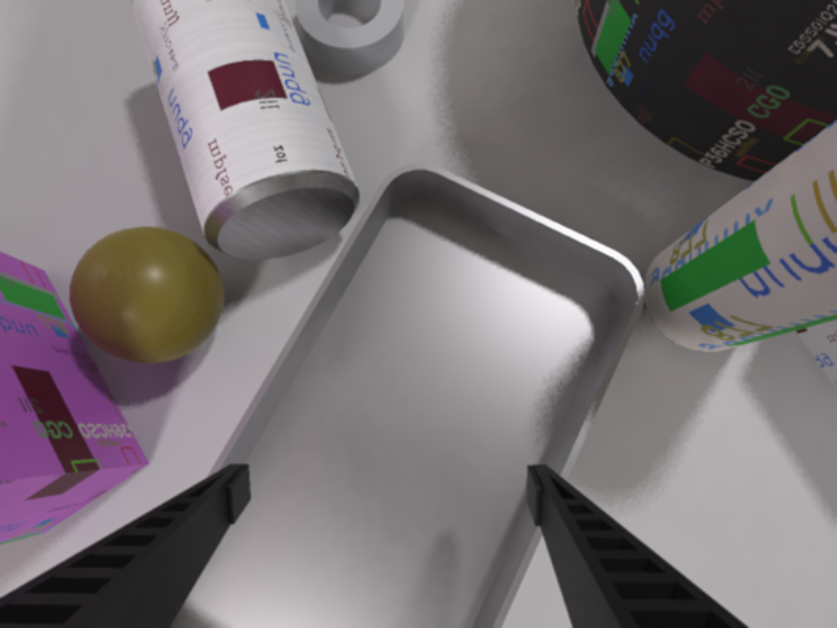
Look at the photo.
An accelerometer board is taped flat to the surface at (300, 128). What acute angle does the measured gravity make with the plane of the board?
54°
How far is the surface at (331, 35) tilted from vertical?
90°
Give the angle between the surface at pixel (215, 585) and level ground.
0°
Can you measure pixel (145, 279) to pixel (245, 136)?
0.064 meters
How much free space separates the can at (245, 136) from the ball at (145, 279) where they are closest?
0.004 meters
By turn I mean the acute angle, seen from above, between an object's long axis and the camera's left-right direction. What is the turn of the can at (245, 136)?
69°
